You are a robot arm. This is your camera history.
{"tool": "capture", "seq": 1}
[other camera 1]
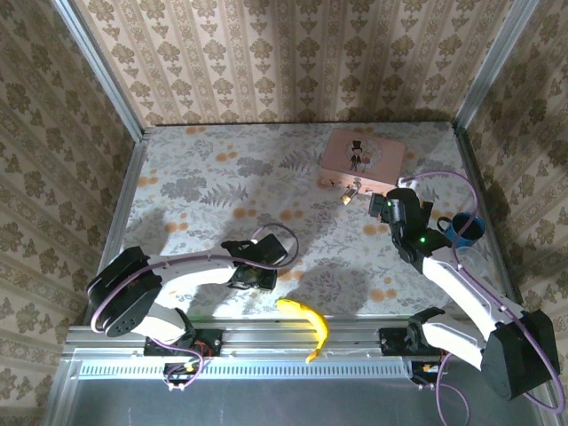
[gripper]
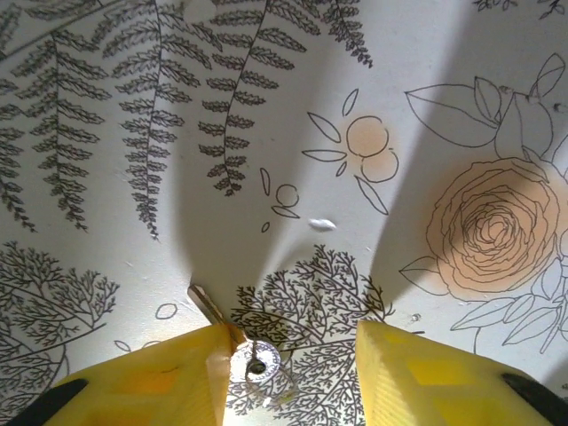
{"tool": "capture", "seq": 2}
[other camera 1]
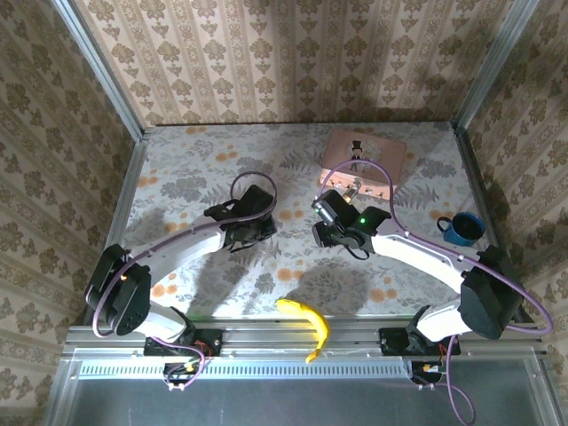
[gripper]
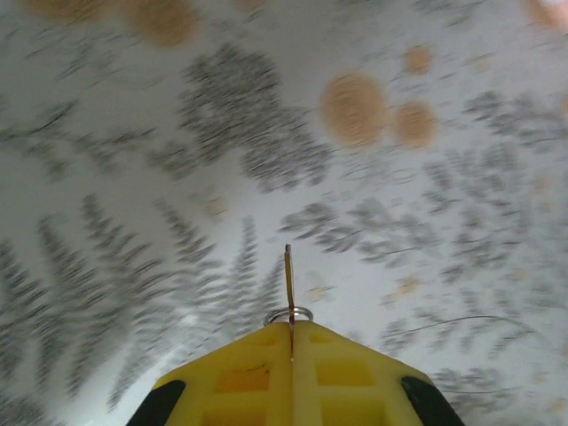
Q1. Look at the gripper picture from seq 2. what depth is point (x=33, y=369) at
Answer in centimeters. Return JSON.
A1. {"estimate_cm": 15.0}

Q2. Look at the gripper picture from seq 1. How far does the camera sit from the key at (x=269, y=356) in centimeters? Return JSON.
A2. {"estimate_cm": 9.8}

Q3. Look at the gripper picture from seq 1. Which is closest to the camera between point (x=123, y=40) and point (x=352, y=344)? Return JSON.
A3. {"estimate": "point (x=123, y=40)"}

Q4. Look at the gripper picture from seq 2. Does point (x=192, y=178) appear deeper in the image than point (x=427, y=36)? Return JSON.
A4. {"estimate": false}

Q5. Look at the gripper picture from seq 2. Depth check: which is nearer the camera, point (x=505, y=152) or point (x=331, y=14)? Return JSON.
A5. {"estimate": "point (x=331, y=14)"}

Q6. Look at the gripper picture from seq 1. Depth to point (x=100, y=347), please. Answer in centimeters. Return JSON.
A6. {"estimate_cm": 9.4}

